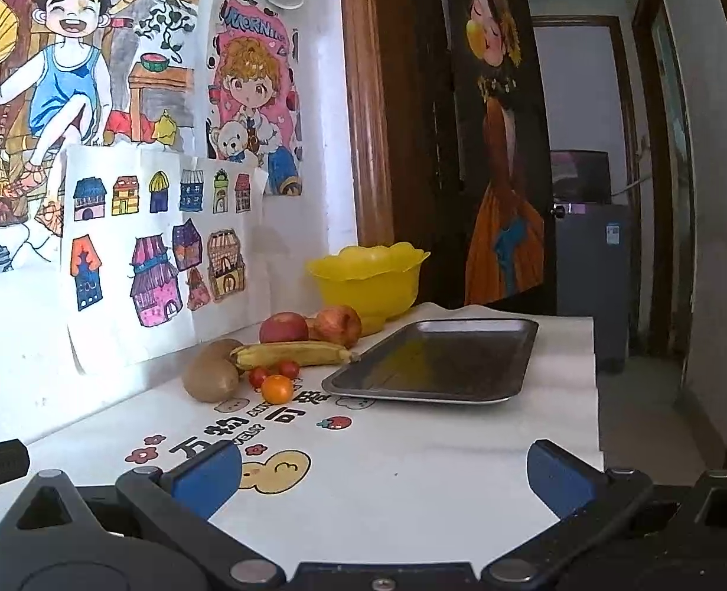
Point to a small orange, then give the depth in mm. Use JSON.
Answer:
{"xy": [277, 389], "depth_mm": 444}

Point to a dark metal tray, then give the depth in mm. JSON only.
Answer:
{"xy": [438, 364], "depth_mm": 523}

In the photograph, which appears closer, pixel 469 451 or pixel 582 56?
pixel 469 451

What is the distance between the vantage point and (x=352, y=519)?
0.254m

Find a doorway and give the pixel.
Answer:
(585, 197)

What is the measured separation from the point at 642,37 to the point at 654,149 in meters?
0.709

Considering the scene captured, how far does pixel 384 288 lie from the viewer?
28.17 inches

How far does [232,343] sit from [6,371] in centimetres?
28.2

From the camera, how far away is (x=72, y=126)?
39.6 cm

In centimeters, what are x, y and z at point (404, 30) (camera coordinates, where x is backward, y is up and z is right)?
(-93.0, 64.4, 9.1)

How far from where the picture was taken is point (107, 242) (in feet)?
1.496

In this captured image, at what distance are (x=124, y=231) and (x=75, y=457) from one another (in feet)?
0.885

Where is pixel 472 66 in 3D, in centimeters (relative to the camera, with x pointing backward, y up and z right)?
(-116.7, 68.9, 31.4)

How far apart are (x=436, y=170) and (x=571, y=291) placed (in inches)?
48.92

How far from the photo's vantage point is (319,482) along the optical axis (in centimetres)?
29.9

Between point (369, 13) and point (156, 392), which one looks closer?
point (156, 392)

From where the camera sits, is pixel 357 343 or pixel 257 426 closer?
pixel 257 426

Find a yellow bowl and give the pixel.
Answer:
(364, 278)

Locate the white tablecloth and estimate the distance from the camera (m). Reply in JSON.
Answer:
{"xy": [409, 480], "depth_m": 0.291}

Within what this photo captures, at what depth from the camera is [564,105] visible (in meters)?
2.291

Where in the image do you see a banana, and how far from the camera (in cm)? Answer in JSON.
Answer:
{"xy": [294, 353], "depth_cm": 54.3}

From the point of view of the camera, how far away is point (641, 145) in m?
2.106

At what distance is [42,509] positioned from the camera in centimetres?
6.2
